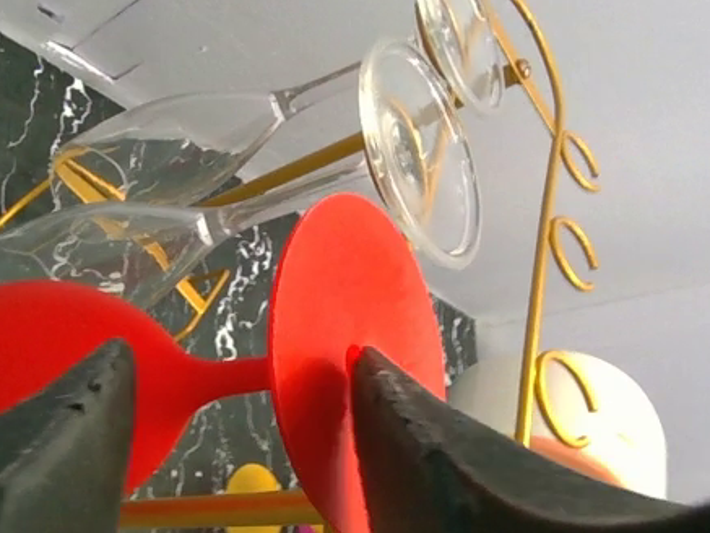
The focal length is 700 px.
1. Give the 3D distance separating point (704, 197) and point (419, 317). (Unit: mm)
714 mm.
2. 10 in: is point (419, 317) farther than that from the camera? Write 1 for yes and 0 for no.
0
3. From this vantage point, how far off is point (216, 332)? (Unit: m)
0.608 m.
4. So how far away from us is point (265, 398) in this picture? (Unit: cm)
64.3 cm.
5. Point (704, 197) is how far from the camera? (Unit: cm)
79.7 cm.
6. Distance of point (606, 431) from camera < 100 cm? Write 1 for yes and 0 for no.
1
